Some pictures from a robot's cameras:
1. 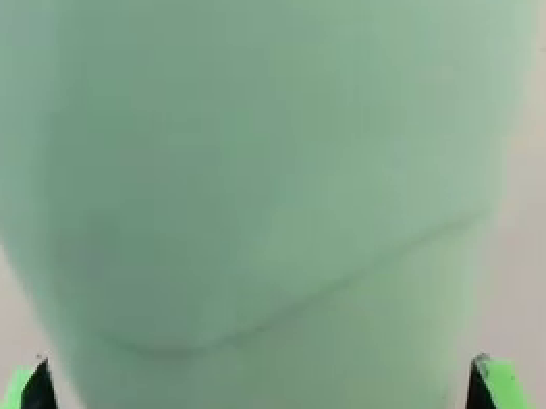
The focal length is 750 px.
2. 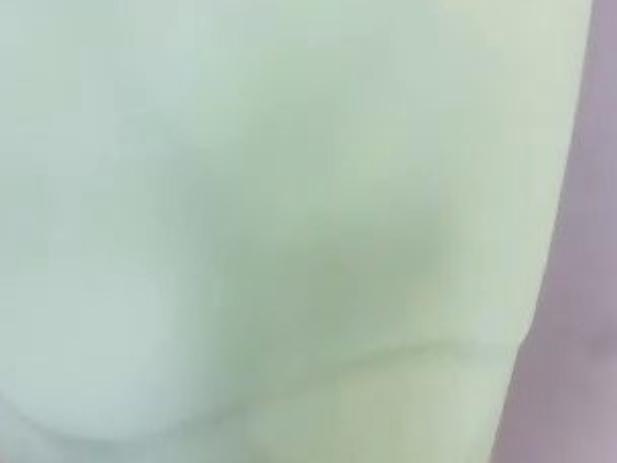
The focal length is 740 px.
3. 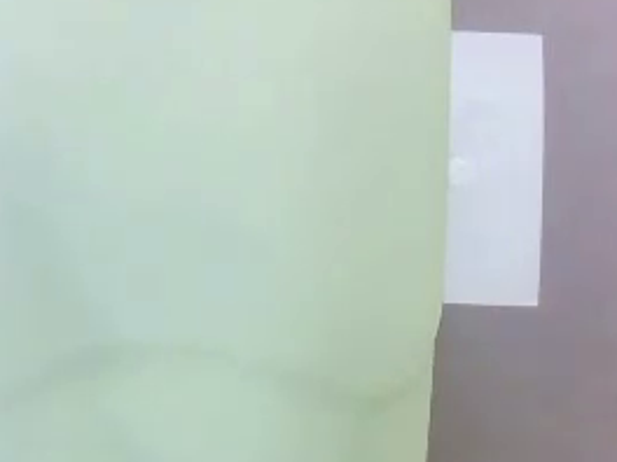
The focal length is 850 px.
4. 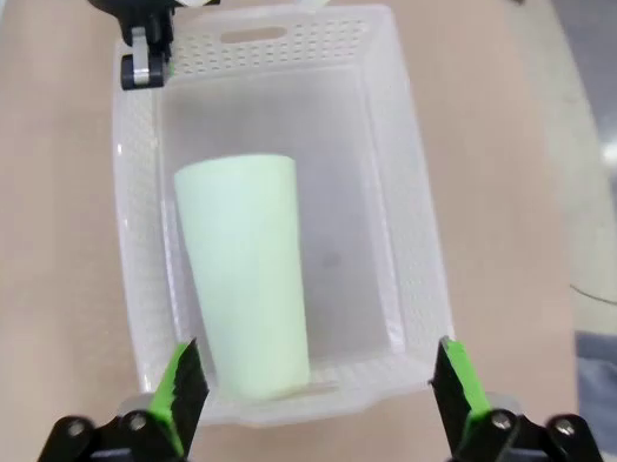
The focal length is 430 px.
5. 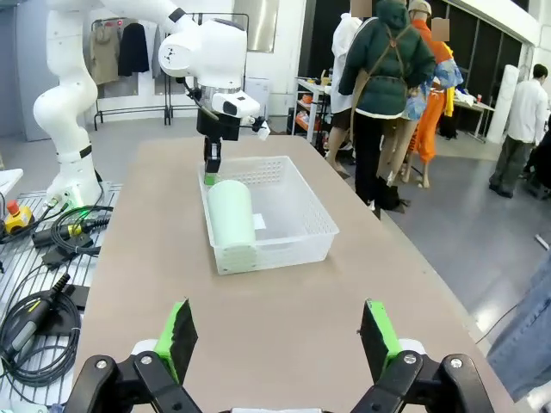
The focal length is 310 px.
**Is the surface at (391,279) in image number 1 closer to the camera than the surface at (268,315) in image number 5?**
Yep.

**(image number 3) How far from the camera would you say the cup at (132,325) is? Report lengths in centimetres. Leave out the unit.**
6.9

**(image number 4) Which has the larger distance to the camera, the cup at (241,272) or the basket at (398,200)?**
basket

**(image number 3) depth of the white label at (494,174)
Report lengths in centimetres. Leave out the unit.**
15.9

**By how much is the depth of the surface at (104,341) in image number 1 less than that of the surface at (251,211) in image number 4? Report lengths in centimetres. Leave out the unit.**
15.0

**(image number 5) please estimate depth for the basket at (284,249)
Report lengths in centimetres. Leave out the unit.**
50.1

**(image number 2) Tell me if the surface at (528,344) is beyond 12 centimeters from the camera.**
Yep.

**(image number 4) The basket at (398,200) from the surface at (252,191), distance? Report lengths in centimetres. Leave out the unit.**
14.3

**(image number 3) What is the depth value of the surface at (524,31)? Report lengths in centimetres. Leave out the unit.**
16.0

